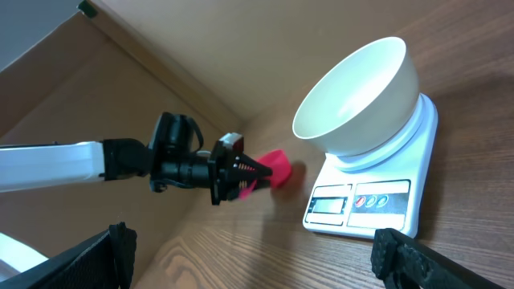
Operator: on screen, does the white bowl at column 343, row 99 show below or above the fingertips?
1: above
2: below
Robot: 1
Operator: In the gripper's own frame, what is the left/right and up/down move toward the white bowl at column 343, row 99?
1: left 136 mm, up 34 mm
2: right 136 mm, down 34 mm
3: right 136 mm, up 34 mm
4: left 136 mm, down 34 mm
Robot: 2
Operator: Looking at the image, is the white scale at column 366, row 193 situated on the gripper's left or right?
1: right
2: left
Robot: 1
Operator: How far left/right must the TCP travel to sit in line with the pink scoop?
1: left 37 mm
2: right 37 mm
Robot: 2
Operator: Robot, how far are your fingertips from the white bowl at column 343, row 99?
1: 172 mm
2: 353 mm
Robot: 2
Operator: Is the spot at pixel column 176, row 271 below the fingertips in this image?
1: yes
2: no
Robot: 1
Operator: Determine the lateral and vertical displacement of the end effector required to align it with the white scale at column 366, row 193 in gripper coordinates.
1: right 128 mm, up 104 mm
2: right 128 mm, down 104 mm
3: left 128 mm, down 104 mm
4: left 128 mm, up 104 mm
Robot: 2
